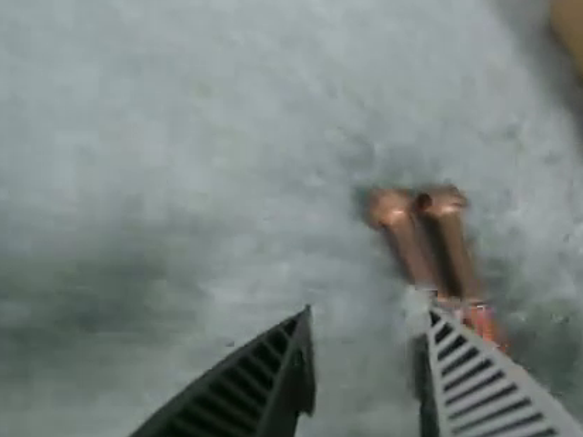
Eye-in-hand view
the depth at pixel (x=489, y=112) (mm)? 266 mm.
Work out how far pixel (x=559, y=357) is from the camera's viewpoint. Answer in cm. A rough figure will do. 22 cm.
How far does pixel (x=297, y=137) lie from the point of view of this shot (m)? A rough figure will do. 0.26 m.
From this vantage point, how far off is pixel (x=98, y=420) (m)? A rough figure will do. 0.22 m.
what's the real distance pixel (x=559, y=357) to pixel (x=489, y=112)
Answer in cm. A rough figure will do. 11 cm.
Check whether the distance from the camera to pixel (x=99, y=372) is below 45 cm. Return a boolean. True
